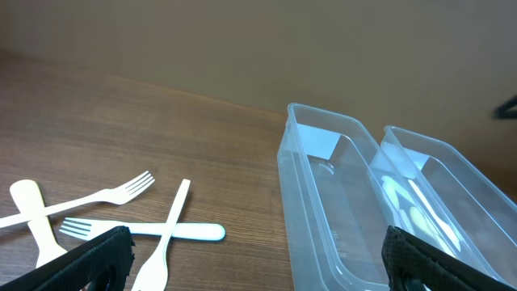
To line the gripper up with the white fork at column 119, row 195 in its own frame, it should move 162 millimeters to the left and 112 millimeters down.
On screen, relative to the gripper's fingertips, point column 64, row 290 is lower.
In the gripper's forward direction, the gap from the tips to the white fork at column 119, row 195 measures 175 millimeters.
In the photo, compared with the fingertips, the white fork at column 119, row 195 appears higher.
